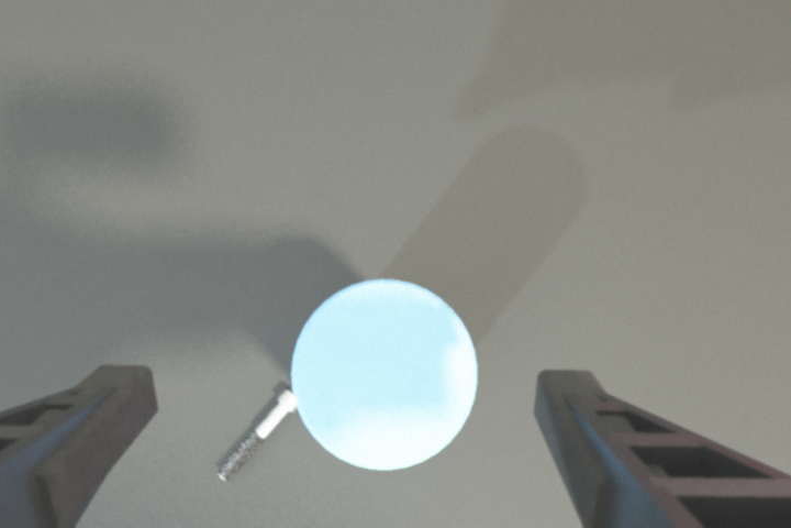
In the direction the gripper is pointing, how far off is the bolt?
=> Roughly 73 mm
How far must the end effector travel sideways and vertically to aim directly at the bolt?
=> Left: 42 mm, down: 66 mm
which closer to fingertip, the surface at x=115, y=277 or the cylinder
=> The cylinder
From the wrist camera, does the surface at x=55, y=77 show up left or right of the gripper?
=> Left
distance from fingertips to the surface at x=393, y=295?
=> Roughly 43 mm
